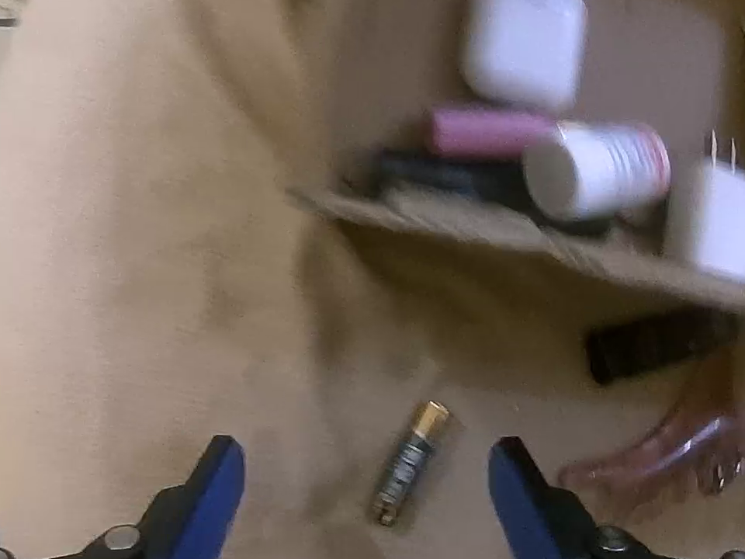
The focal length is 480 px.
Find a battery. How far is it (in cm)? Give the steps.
Position in the image: (410, 463)
Opposite edges: (376, 524), (439, 402)
Size in the image = √((439 − 376)² + (524 − 402)²) = 137 px
True size ≈ 4.5 cm
Distance from the camera = focal length × true size / size in the image = 480 × 4.5 / 137 = 15.8 cm
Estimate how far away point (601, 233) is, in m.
0.15
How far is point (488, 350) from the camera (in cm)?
15.4
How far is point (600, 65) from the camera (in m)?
0.15
